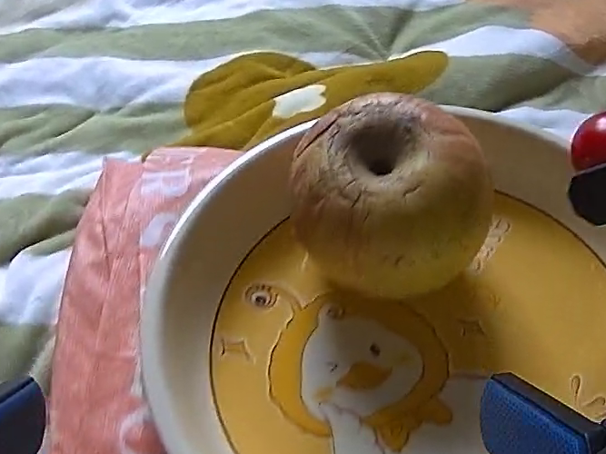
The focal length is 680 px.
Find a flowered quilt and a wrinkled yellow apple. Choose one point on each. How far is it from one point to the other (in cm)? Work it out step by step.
Flowered quilt: pixel (4, 34), depth: about 74.5 cm
Wrinkled yellow apple: pixel (390, 211), depth: about 20.9 cm
Difference in the image plane: about 41.5 cm
Depth difference = 74.5 - 20.9 = 53.6 cm
Straight-line distance = sqrt(difference in the image plane^2 + depth difference^2) = sqrt(41.5^2 + 53.6^2) = 67.8 cm
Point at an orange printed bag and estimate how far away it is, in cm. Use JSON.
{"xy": [94, 379], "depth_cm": 23.1}
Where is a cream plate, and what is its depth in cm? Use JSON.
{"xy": [176, 324], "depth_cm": 22.8}
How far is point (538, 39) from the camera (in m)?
0.649
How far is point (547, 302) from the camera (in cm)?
24.3
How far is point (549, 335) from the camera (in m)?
0.235
